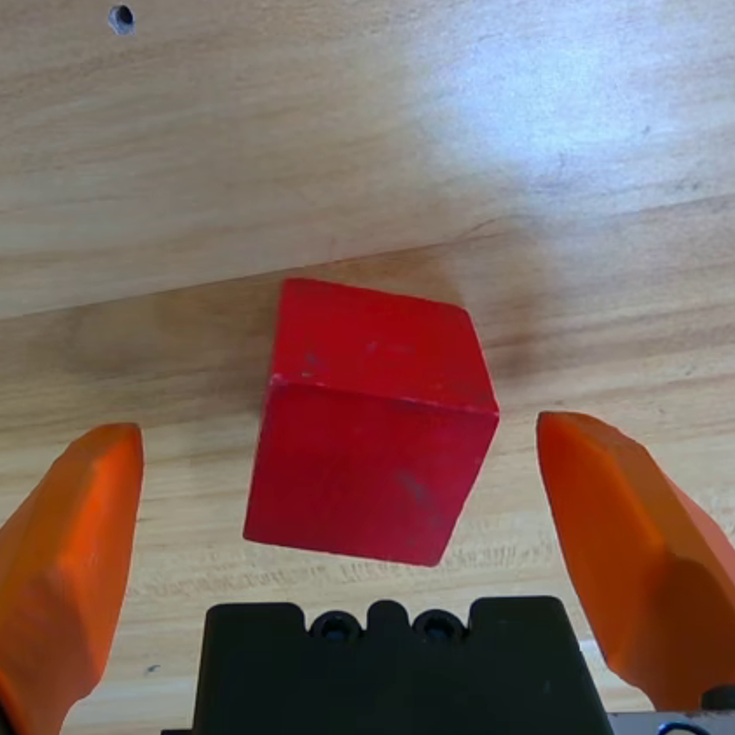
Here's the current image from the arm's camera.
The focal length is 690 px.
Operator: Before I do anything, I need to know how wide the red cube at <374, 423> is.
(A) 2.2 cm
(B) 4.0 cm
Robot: B
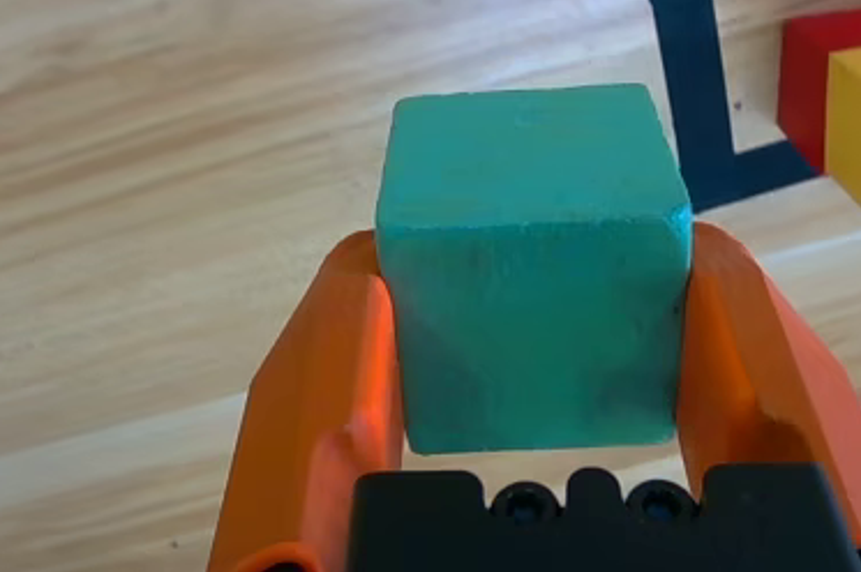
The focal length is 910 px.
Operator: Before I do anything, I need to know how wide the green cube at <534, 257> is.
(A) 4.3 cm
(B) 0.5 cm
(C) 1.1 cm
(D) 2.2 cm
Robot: A
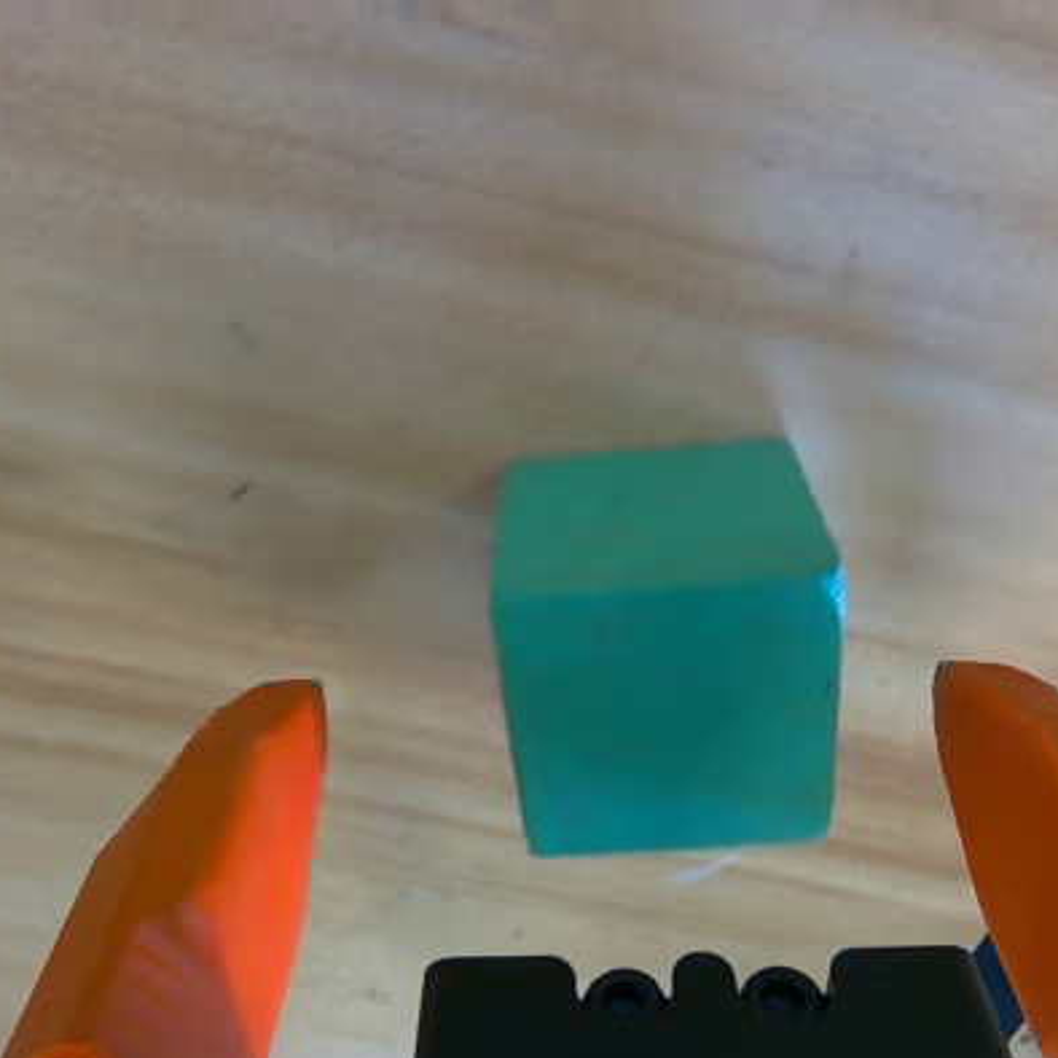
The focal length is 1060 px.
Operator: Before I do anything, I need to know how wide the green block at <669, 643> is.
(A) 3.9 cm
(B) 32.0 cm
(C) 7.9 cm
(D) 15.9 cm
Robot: A
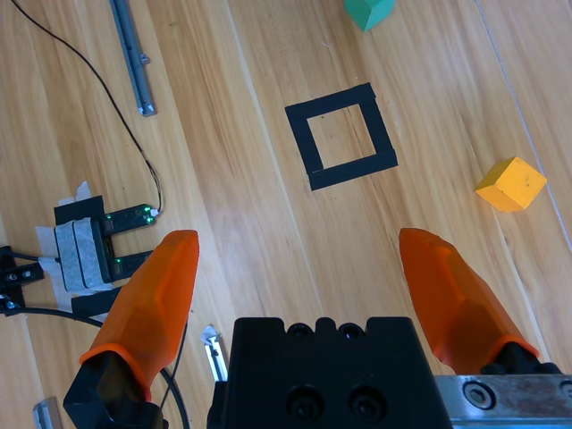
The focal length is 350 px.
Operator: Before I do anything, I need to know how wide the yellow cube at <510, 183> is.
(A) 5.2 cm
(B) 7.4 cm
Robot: A
